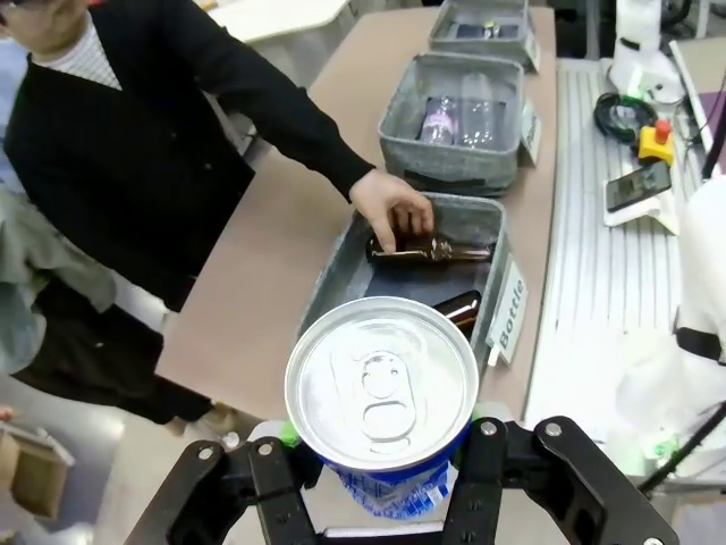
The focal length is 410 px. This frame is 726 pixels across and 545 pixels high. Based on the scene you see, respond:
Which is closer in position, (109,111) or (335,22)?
(109,111)

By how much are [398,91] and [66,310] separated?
2.774ft

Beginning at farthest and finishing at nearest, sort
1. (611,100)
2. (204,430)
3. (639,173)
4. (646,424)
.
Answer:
1. (204,430)
2. (611,100)
3. (639,173)
4. (646,424)

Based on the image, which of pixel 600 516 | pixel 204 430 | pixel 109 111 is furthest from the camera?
pixel 204 430

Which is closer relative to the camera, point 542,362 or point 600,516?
point 600,516

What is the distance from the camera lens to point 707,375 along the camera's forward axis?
12.42 inches

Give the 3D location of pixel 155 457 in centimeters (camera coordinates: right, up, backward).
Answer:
(-94.1, -81.0, -158.5)

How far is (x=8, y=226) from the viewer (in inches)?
19.62

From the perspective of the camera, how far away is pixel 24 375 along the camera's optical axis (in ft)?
2.400

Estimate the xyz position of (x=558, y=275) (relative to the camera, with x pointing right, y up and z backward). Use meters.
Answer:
(0.349, 0.006, -0.680)

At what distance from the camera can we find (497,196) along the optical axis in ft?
2.097

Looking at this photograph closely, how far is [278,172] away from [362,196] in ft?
1.132

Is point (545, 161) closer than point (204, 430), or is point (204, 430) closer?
point (545, 161)

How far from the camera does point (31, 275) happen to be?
0.623m

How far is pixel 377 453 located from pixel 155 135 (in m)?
0.711

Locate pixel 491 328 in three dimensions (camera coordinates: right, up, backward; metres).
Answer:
(0.151, -0.059, -0.467)

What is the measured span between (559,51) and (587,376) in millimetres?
1981

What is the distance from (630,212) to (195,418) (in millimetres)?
1451

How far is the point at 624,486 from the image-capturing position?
0.072 metres

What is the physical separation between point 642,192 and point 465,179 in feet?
1.166

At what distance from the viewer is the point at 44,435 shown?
180.0 centimetres

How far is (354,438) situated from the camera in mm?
96

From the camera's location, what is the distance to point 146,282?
0.749 metres
